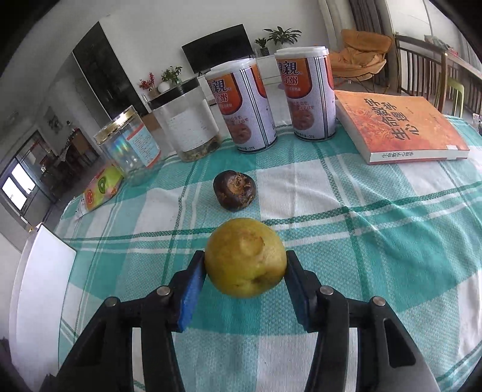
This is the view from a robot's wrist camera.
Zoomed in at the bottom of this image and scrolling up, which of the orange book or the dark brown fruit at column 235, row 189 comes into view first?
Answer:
the dark brown fruit
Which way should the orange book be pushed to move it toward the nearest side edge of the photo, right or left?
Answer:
right
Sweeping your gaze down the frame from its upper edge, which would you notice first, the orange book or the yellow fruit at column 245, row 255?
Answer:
the orange book
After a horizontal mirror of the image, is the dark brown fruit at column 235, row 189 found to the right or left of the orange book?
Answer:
right
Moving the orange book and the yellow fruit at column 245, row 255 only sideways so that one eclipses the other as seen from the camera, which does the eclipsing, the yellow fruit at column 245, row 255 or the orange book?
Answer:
the yellow fruit
